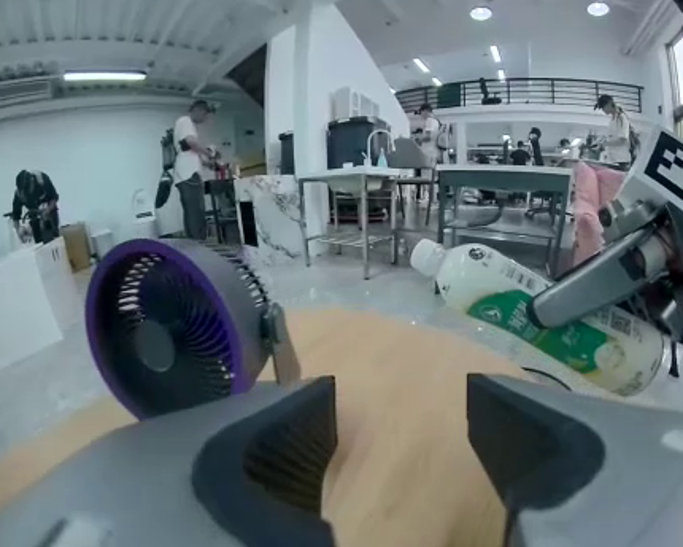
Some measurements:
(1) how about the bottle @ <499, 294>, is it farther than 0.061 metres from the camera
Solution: Yes
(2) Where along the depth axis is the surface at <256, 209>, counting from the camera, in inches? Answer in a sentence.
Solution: The surface at <256, 209> is at a depth of 81.4 inches.
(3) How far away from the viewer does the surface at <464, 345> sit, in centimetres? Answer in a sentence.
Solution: From where the picture was taken, the surface at <464, 345> is about 30.5 centimetres away.
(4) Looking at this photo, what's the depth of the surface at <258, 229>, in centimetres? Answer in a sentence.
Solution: The range from the camera to the surface at <258, 229> is 211.0 centimetres.
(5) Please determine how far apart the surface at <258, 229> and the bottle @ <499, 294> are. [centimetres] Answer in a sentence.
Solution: The actual distance between the surface at <258, 229> and the bottle @ <499, 294> is close to 217.4 centimetres.
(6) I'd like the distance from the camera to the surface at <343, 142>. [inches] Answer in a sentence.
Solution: In this image, the depth of the surface at <343, 142> is roughly 80.1 inches.
